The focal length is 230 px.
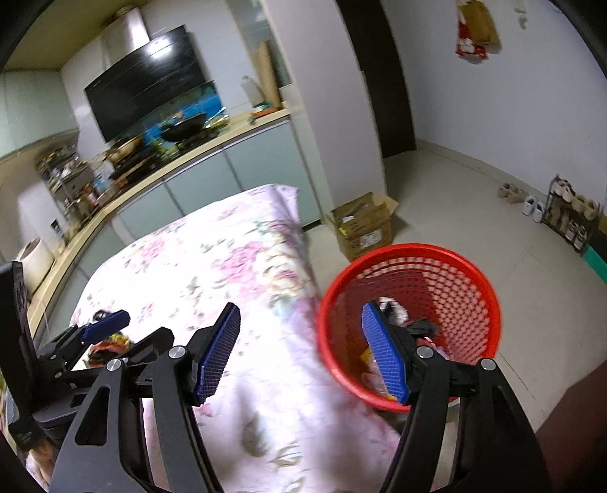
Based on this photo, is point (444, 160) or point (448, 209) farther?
point (444, 160)

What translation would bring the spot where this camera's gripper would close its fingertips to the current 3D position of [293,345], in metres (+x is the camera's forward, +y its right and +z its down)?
(0.080, -0.009, 0.055)

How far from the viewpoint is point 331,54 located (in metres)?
0.720

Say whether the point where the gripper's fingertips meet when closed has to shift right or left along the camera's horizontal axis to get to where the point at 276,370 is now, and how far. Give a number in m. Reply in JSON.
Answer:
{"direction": "left", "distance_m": 0.024}

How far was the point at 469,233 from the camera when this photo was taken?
1059 mm

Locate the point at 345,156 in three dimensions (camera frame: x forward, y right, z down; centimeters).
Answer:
(101.4, 20.3, -43.3)

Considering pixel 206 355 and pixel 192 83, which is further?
pixel 192 83

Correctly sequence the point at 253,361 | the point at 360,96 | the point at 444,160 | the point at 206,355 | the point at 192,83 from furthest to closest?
the point at 444,160 > the point at 192,83 > the point at 360,96 > the point at 253,361 > the point at 206,355

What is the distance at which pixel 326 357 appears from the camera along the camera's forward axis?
207 mm

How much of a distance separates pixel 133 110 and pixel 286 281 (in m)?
1.667

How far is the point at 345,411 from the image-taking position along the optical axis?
0.526 feet

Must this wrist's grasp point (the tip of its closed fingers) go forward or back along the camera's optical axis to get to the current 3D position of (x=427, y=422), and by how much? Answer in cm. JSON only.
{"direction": "back", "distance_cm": 8.6}

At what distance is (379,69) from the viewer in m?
1.526

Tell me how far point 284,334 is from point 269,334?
16 mm

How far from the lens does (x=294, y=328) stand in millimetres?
226

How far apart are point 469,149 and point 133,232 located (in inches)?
100.39

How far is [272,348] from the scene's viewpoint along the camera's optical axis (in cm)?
21.1

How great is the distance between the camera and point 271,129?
3.574 feet

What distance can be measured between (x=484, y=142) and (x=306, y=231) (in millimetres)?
1607

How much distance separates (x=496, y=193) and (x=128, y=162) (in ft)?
7.928

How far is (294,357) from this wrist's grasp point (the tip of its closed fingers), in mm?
94

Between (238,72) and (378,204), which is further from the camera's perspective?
(238,72)

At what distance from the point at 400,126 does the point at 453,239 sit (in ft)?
4.646

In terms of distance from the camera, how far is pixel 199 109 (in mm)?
1323

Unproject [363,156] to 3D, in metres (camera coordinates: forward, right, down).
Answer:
(1.039, 0.301, -0.450)

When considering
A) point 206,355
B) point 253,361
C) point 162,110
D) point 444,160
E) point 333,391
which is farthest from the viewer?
point 444,160

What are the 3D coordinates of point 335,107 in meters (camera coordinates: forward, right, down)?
(0.868, 0.146, -0.611)
